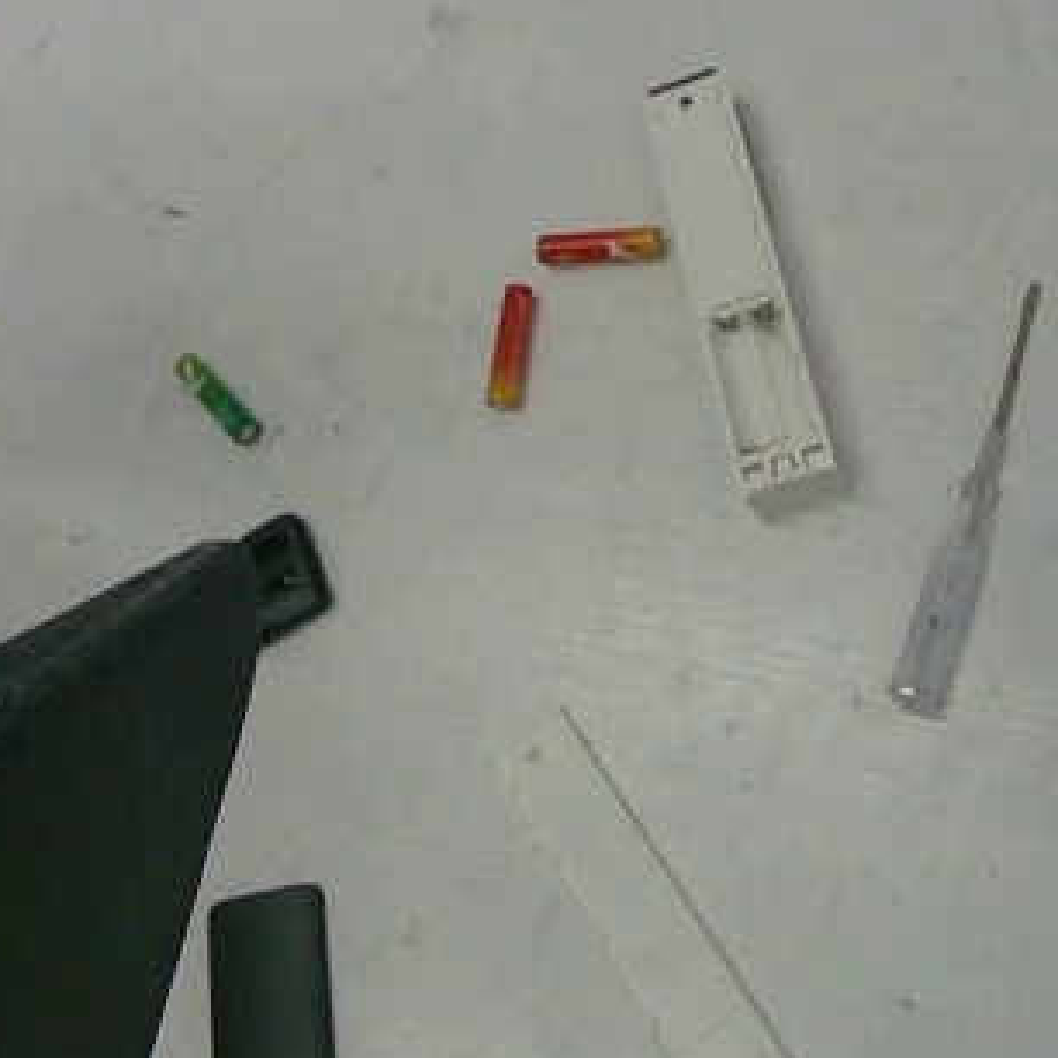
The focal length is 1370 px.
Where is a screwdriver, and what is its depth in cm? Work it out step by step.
Position in the image: (956, 565)
Edges: (913, 710), (1037, 314)
Span in pixels = √((1037 - 913)² + (710 - 314)²) = 415 px
Actual span ≈ 12.6 cm
Depth = focal length × actual span / span in pixels = 1370 × 12.6 / 415 = 41.6 cm
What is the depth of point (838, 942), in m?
0.370
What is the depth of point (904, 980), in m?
0.362
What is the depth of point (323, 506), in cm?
46.4
